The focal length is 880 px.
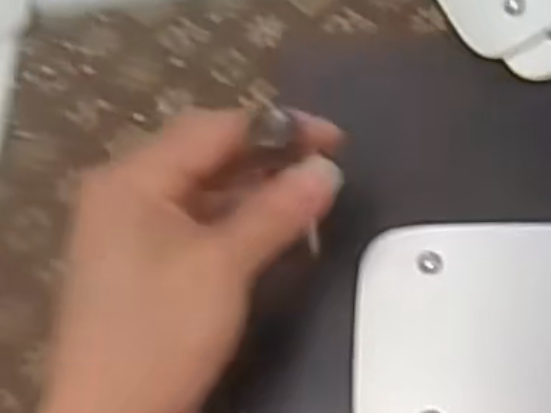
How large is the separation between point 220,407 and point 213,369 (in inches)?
3.78

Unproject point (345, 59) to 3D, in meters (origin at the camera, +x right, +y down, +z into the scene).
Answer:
(0.041, -0.084, 0.506)

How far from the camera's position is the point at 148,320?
327mm

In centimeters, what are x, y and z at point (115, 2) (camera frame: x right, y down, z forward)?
(-8.7, -11.8, 54.4)

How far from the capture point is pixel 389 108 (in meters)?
0.49

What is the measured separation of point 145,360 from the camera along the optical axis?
325 mm

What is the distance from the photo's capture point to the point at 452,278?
1.379 feet

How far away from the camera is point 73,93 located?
1.712 ft

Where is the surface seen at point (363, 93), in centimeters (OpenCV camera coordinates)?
(5.1, -6.3, 49.5)

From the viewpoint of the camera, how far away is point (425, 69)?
49.1cm

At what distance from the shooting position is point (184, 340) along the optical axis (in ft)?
1.08

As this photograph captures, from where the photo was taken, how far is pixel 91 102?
1.701ft

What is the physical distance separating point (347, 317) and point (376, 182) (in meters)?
0.09

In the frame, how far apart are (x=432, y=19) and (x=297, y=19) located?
0.08m

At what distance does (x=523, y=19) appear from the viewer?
0.47 m
